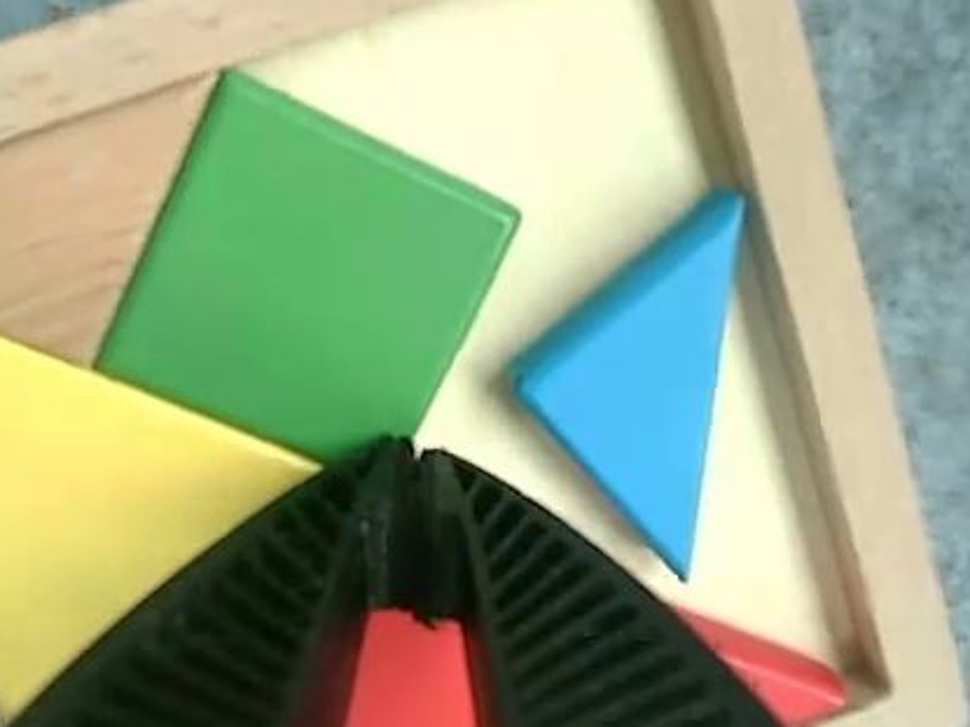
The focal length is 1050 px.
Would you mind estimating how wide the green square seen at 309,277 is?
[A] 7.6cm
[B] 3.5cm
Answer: B
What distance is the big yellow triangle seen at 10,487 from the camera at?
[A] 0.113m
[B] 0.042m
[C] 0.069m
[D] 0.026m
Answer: A
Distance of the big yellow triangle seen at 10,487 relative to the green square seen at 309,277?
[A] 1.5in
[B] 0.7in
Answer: A
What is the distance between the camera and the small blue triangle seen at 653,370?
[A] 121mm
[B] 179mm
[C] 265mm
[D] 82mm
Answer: A
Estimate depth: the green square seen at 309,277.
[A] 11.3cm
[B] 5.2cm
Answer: A
